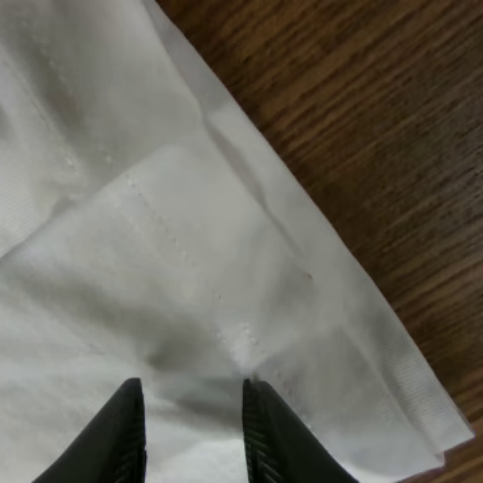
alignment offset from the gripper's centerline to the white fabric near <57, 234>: 0.033 metres left, 0.032 metres up
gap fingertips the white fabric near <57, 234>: 0.049 metres
